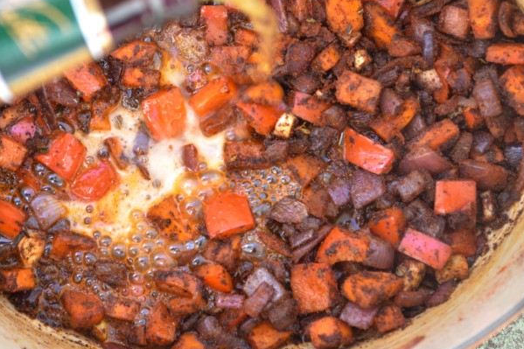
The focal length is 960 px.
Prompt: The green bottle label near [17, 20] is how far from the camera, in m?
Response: 0.268

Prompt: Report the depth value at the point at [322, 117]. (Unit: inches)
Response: 15.3

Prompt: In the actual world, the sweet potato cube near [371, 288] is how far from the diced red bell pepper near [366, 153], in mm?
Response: 55

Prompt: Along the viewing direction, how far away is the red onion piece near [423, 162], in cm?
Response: 38.1

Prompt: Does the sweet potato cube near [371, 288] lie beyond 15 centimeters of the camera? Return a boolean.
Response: True

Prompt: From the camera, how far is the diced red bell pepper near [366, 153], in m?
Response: 0.384

